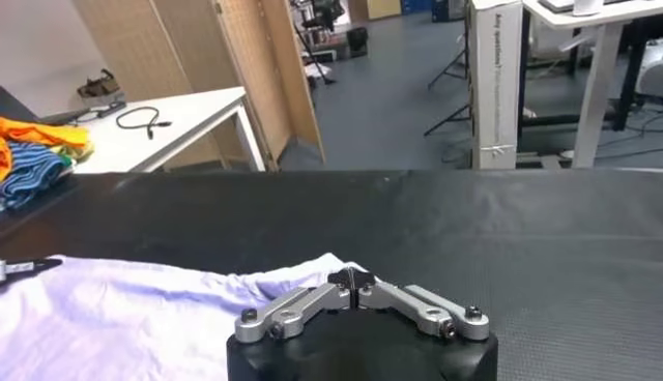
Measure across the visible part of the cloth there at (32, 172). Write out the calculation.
Real size ≈ 13.4 cm
Edges: (26, 202), (39, 144)
Apparent size = √((39 - 26)² + (202 - 144)²) = 59 px
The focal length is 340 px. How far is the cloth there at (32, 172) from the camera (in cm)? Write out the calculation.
Depth = focal length × real size / apparent size = 340 × 13.4 / 59 = 77.2 cm
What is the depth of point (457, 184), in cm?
43.5
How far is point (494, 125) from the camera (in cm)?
107.8
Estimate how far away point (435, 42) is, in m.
4.376
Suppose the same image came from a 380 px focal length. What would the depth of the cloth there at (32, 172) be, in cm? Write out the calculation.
Depth = focal length × real size / apparent size = 380 × 13.4 / 59 = 86.3 cm
